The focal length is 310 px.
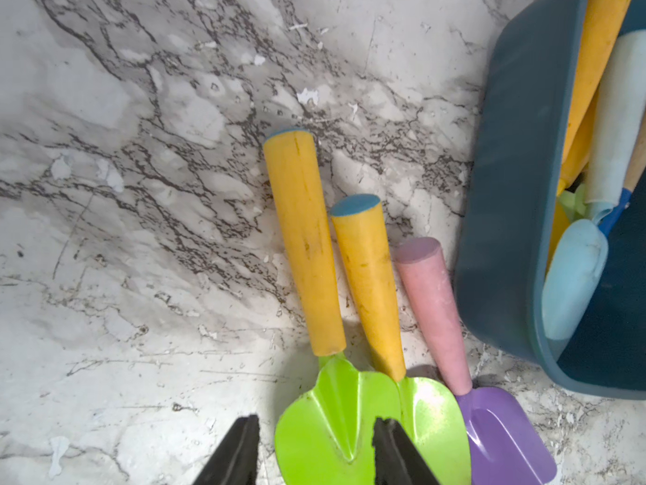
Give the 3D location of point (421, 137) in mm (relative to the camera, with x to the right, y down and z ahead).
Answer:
(64, -63, 208)

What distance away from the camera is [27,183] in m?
0.12

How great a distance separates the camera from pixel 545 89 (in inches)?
6.86

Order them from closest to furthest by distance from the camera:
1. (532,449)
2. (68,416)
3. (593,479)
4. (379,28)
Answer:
(68,416) < (379,28) < (532,449) < (593,479)

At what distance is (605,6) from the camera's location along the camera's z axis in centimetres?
18.9

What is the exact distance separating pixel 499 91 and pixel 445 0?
68 mm

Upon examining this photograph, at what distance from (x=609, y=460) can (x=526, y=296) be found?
11.11 inches

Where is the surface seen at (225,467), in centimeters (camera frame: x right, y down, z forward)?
(-2.3, 4.9, 7.0)

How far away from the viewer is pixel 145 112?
143mm

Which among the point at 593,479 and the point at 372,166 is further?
the point at 593,479

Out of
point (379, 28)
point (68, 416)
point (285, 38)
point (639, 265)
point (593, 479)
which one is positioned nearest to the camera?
point (68, 416)

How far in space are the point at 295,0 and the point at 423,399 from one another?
0.23 m

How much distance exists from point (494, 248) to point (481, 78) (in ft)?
0.40

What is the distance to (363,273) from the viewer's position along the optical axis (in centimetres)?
15.5

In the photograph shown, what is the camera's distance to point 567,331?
0.20m

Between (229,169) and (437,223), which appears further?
(437,223)

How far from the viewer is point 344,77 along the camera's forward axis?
0.608 feet

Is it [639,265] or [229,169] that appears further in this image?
[639,265]

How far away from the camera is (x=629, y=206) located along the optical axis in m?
0.26

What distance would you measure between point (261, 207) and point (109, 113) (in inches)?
3.02

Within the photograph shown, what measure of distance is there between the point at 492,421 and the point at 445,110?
0.20 metres

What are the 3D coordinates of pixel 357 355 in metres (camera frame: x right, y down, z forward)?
(0.021, 0.064, 0.187)

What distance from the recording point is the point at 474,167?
216 mm
